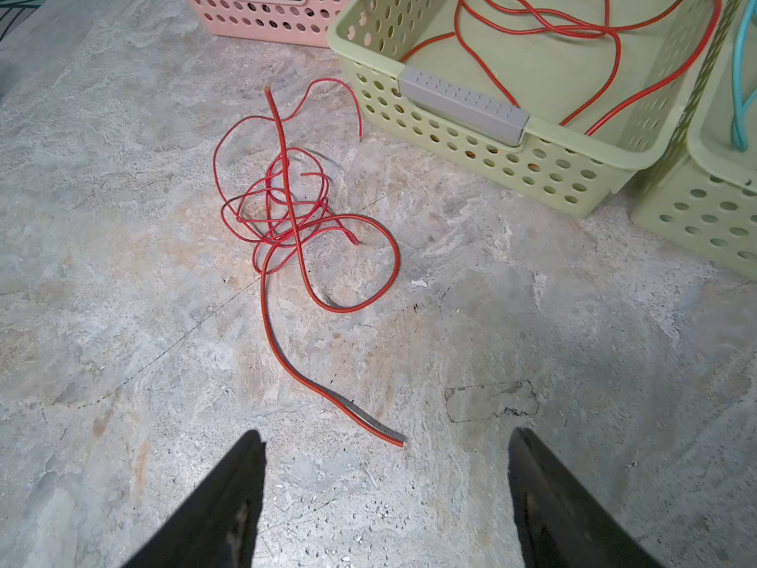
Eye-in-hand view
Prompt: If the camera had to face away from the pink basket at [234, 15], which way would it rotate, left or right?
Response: Right.

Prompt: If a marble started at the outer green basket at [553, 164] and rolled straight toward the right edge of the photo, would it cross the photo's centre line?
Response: No.

